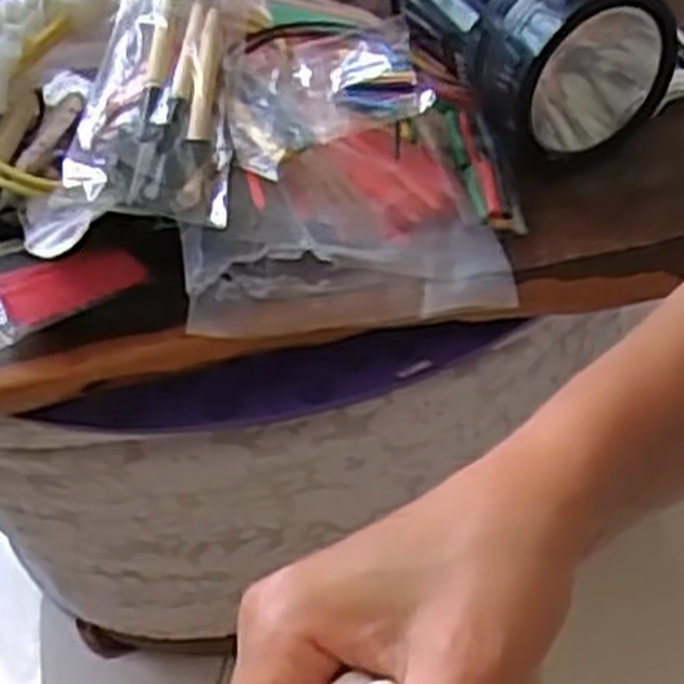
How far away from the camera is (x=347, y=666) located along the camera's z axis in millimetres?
245

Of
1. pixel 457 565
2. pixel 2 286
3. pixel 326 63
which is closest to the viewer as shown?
pixel 457 565

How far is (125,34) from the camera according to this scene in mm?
572

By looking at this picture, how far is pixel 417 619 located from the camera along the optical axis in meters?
0.241

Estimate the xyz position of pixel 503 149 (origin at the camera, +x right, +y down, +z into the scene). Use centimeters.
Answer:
(9.0, -10.8, 58.5)

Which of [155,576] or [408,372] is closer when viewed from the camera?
[408,372]

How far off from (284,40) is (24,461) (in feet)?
0.917

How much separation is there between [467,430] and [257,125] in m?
0.229

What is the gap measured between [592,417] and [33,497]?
1.460 feet

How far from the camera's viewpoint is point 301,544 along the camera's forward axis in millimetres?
667

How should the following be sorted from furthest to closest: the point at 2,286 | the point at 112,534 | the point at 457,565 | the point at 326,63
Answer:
the point at 112,534
the point at 326,63
the point at 2,286
the point at 457,565

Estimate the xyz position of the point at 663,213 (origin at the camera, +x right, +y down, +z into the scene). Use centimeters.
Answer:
(18.1, -7.3, 58.0)

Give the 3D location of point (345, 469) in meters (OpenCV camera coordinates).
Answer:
(0.003, 0.075, 0.623)

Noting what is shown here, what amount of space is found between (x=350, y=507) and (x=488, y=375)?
0.120 meters

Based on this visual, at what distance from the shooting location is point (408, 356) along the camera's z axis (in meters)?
0.573

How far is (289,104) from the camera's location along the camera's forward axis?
56.0cm

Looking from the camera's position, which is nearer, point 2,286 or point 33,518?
point 2,286

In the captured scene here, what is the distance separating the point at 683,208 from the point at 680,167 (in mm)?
38

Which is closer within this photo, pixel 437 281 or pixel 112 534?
pixel 437 281

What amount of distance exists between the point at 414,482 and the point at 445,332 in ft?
0.439

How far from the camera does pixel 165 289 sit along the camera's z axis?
56.4 centimetres

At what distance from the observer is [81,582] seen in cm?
70.9

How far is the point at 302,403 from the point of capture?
0.563 m
